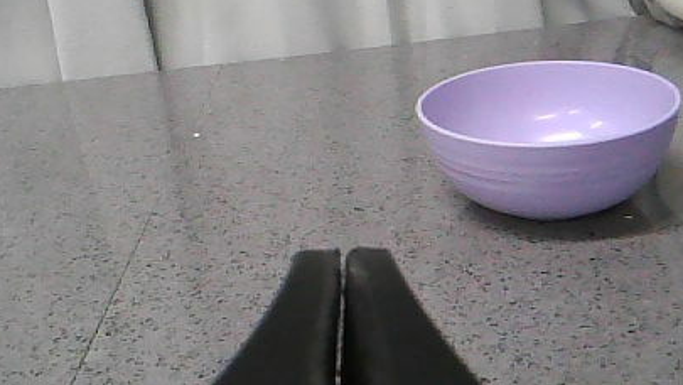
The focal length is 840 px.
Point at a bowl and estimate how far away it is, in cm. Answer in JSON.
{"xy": [553, 157], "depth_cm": 39.9}
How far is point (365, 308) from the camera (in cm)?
9.8
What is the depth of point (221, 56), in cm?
82.7
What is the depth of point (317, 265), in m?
0.11
